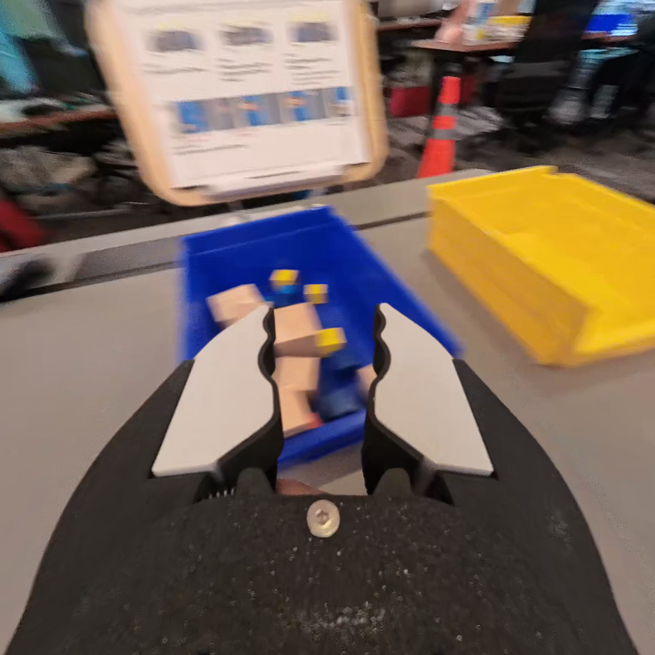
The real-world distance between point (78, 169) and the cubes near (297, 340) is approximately 163.7 inches.
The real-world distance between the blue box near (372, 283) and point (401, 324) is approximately 8.6 inches.
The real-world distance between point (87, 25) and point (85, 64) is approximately 53.5 inches.
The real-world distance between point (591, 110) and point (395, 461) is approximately 168.4 inches.
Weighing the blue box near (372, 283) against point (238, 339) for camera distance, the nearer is point (238, 339).
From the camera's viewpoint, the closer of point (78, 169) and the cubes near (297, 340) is the cubes near (297, 340).
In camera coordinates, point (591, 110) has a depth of 106.4 inches.
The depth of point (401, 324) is 4.3 inches.
